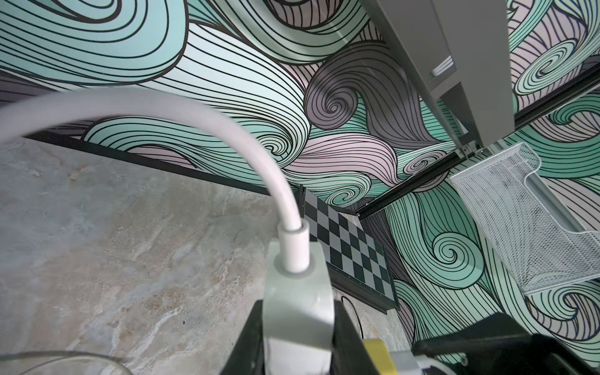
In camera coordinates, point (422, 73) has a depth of 170 mm.
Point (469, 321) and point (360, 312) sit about 304 mm from each other.
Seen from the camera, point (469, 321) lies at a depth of 540 mm.
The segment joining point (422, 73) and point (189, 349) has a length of 362 mm.
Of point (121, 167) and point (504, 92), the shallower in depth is point (504, 92).
